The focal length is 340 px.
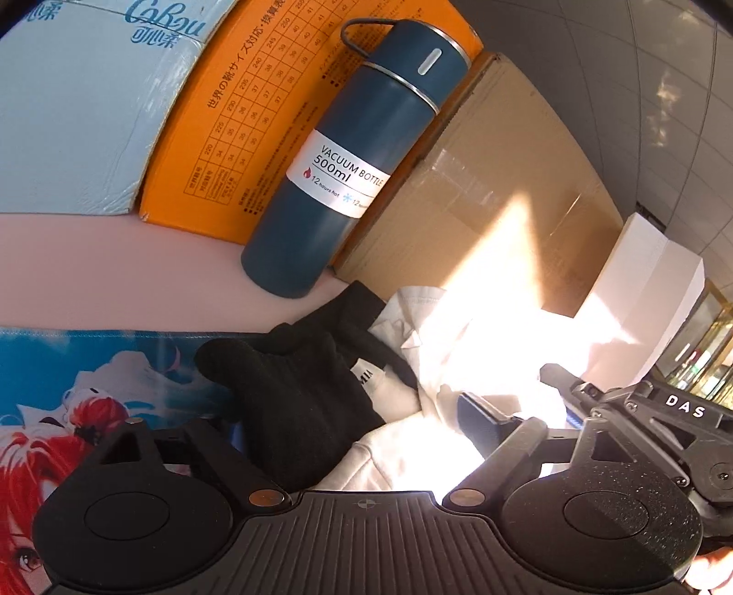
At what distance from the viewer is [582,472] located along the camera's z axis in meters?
0.06

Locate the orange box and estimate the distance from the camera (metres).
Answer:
(220,137), 0.203 metres

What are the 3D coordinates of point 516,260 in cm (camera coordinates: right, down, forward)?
(17.4, -6.4, 37.1)

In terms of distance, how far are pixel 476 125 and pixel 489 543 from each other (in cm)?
30.9

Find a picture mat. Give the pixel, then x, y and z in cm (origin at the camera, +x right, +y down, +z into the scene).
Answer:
[92, 380], at (-11.4, 2.7, 10.6)

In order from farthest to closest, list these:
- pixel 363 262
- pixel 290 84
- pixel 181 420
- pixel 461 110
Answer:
1. pixel 363 262
2. pixel 461 110
3. pixel 290 84
4. pixel 181 420

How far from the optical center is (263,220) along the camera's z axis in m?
0.23

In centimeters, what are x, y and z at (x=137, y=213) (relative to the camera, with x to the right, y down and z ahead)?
(-17.8, -7.8, 21.2)

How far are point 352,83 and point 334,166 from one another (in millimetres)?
59

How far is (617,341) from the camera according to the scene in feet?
0.98

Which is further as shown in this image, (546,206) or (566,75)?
(566,75)

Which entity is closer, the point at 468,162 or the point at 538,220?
the point at 468,162

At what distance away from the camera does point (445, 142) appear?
0.27 meters

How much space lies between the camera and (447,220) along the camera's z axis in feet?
1.04

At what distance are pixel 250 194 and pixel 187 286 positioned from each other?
97 millimetres

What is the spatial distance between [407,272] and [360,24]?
0.24m

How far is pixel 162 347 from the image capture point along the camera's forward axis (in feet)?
0.48

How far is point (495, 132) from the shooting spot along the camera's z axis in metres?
0.27

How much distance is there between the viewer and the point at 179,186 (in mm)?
210
